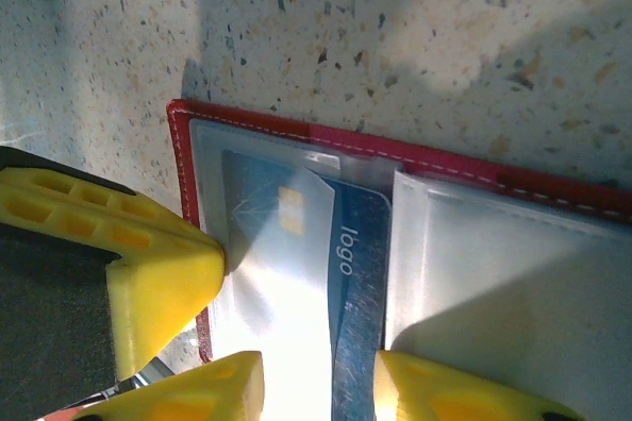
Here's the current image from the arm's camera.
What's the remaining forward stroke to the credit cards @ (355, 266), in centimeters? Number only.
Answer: 1.1
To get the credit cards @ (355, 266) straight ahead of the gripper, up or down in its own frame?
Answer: up
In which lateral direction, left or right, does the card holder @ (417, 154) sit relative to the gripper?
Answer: right
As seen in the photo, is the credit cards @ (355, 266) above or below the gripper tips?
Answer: Above
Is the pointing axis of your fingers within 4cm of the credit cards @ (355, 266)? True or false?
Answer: True
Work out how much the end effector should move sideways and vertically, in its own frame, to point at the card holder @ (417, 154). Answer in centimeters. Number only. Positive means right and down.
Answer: [1.8, -4.8]
